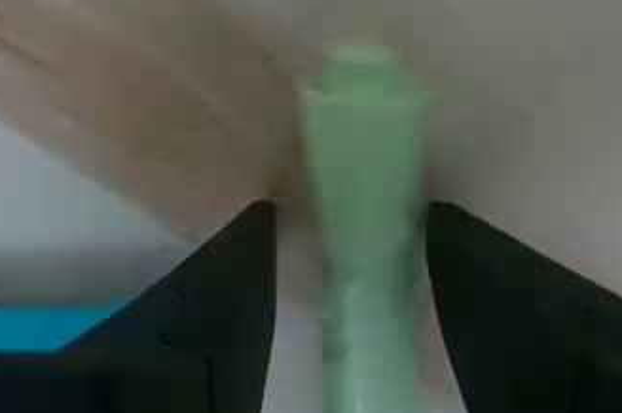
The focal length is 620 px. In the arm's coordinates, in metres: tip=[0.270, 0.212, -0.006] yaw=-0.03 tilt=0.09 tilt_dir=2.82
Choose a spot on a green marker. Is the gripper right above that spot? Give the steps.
Green marker: at (359, 180)
Where the gripper would land: (357, 221)
Error right in the picture: about 0.000 m
Error up in the picture: about 0.009 m
Picture right, in the arm's axes = (cos(yaw), sin(yaw)) = (cos(-0.03), sin(-0.03)) = (1.000, -0.030)
Picture up, in the arm's axes = (-sin(yaw), cos(yaw)) = (0.030, 1.000)
Move = error right * picture right + error up * picture up = 0.000 * (1.000, -0.030) + 0.009 * (0.030, 1.000) = (0.000, 0.009) m
Goal = tip + move = (0.270, 0.212) + (0.000, 0.009) = (0.270, 0.221) m
Distance to move = sqrt(0.000^2 + 0.009^2) = 0.009 m
Lined up (within 0.02 m)? 0.009 < 0.02, so yes
